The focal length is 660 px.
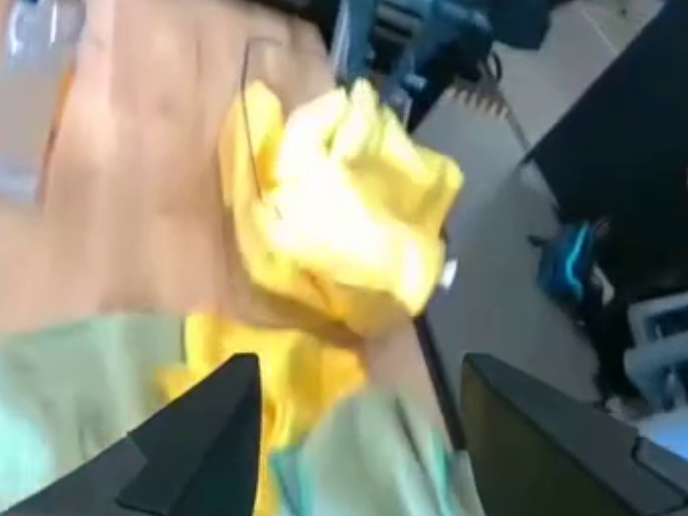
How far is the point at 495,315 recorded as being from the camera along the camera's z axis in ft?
7.304

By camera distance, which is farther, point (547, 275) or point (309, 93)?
point (547, 275)

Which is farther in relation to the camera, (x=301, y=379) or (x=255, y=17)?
(x=255, y=17)

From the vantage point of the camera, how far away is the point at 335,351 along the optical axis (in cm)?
51.2

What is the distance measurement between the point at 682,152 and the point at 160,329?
7.951 ft

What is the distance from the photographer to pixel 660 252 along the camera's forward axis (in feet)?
7.964

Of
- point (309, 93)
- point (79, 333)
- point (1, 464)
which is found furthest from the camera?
point (309, 93)

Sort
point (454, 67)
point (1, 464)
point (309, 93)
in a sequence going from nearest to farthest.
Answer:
1. point (1, 464)
2. point (309, 93)
3. point (454, 67)

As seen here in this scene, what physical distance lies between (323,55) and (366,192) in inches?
16.14

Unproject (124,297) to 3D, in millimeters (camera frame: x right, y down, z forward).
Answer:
(-159, 28, 463)

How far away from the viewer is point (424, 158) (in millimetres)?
571

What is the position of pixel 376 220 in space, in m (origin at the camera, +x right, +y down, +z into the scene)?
(0.023, -0.028, 0.498)

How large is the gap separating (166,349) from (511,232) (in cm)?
232.2

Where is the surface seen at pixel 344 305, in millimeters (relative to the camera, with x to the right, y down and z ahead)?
(-1, 38, 523)

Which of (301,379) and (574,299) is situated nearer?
(301,379)

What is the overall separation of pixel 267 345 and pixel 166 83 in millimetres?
328

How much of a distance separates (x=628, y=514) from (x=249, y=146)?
495mm

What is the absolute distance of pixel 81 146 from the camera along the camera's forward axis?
0.536m

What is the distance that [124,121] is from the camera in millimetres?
582

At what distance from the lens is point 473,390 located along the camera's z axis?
0.101m

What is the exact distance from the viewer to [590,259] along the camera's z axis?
2.397m

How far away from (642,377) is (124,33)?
125.3cm

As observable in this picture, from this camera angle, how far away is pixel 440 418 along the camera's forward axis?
1.765 feet
